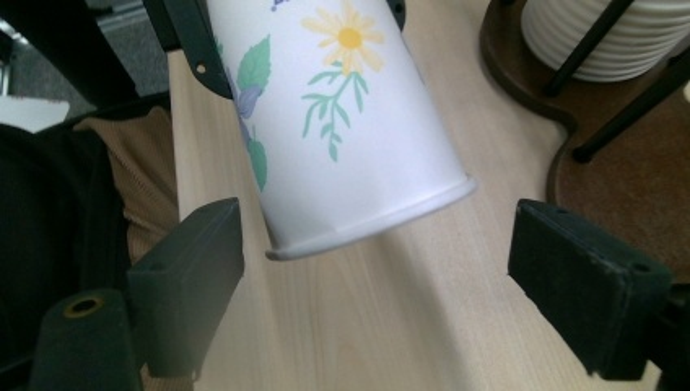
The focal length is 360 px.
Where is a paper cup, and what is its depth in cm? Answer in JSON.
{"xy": [358, 166], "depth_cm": 7.7}
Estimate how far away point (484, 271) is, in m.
0.163
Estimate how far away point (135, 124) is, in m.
0.293
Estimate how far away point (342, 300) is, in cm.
16.4
